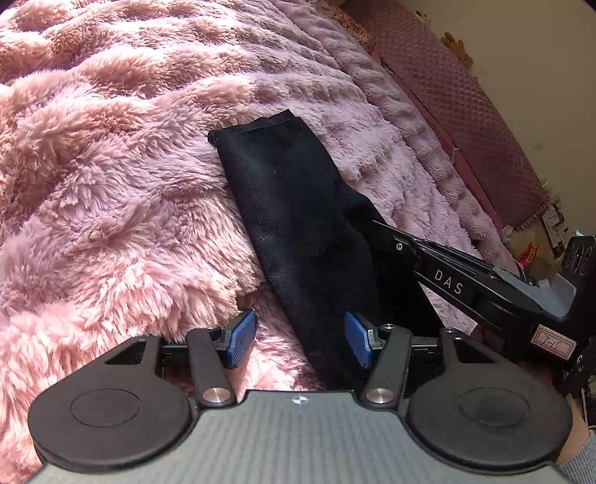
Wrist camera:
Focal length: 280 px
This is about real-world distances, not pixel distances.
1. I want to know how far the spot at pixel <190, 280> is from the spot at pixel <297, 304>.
approx. 2.7 in
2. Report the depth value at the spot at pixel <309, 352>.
approx. 6.4 in
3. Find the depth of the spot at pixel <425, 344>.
approx. 3.6 in
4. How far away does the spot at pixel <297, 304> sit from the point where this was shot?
approx. 6.5 in
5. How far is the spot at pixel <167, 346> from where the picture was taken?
approx. 3.4 in
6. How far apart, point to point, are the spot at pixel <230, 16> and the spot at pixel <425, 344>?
approx. 19.7 in
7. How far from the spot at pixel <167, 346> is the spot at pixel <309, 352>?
approx. 3.8 in
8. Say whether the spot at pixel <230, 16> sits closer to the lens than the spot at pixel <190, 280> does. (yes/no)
no
